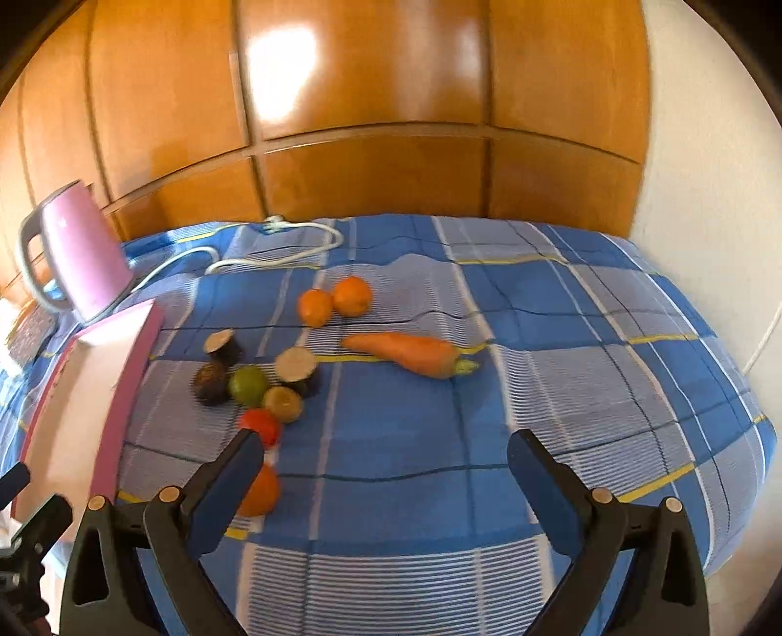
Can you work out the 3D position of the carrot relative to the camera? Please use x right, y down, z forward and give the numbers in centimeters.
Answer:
(2.8, 1.0, 22.6)
